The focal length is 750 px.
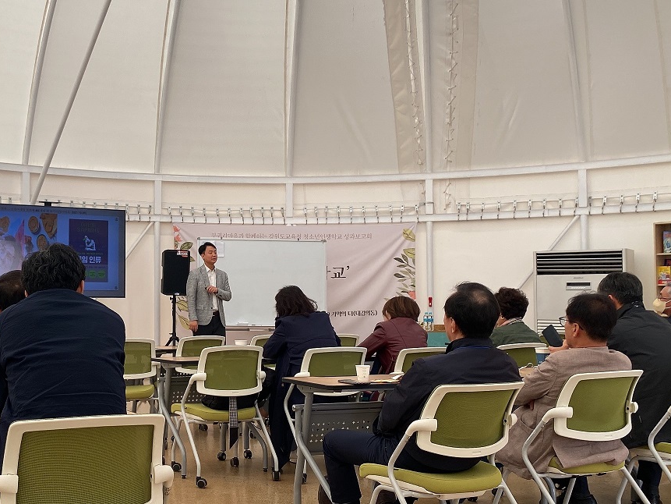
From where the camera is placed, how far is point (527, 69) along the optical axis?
9534mm

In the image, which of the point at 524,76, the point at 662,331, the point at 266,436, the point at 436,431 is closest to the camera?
the point at 436,431

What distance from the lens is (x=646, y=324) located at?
4141 mm

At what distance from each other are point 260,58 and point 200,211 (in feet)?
7.56

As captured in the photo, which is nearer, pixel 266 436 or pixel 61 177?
pixel 266 436

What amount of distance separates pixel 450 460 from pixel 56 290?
5.60ft

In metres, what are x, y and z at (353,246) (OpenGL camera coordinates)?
(0.25, 0.08, -10.57)

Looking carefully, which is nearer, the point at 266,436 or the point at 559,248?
the point at 266,436

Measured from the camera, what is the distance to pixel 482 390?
3.00m

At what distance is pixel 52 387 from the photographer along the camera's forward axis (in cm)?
253

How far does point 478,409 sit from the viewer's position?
3059 mm

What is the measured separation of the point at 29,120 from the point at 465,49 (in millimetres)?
5586

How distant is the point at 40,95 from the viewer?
943cm

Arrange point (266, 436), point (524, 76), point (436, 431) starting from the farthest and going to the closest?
point (524, 76)
point (266, 436)
point (436, 431)

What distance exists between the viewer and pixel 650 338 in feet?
13.4

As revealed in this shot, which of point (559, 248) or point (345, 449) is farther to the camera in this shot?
point (559, 248)

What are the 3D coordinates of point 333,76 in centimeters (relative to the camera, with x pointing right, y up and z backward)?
(-3, 235, -1003)

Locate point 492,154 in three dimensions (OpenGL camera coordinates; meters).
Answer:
(2.13, 1.33, -10.26)

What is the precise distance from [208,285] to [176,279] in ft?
3.42

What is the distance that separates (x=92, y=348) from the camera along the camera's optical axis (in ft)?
8.65

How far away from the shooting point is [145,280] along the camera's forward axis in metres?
10.3

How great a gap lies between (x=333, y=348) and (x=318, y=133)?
19.1 feet

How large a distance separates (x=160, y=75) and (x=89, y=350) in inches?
310
